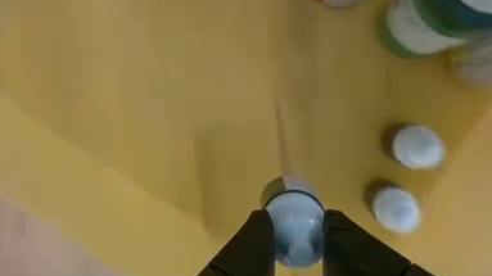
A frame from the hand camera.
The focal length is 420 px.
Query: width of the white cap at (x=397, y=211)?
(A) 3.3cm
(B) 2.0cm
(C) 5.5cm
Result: B
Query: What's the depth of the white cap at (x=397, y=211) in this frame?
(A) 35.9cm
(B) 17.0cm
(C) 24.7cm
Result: B
